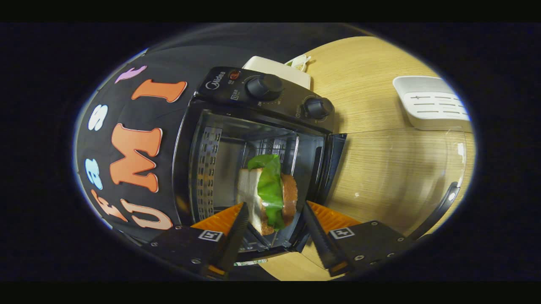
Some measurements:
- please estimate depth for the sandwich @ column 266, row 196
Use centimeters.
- ~13.7 centimeters
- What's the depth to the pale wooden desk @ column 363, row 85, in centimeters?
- ~15.6 centimeters
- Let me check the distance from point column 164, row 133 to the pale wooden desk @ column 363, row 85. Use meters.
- ~0.701 meters
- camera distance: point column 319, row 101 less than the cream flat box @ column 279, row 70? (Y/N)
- Y
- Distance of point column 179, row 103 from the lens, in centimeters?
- ~47.1 centimeters
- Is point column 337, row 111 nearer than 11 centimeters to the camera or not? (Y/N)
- N
